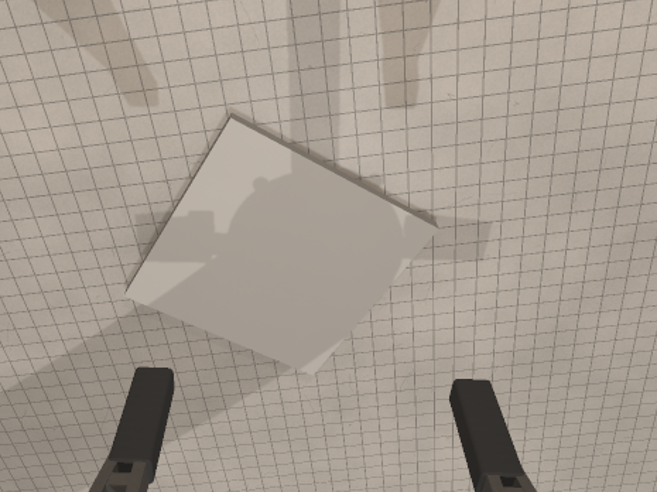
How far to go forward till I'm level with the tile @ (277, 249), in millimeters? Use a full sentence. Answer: Along where the gripper points, the separation between its tips and the tile @ (277, 249) is 73 millimeters.
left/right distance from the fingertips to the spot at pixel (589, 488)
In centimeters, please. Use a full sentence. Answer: Compared with the fingertips, the spot at pixel (589, 488) sits off to the side by 13.9 centimeters right.
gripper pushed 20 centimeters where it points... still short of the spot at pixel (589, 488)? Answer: no
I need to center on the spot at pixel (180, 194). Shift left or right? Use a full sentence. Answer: With the gripper as reference, the spot at pixel (180, 194) sits to the left.
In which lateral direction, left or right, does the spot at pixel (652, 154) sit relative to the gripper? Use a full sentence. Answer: To bring the tool in line with the spot at pixel (652, 154), nudge it right.
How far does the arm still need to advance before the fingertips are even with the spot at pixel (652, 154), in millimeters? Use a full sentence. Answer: The forward offset of the spot at pixel (652, 154) from the gripper's fingertips along the tool axis is 82 millimeters.
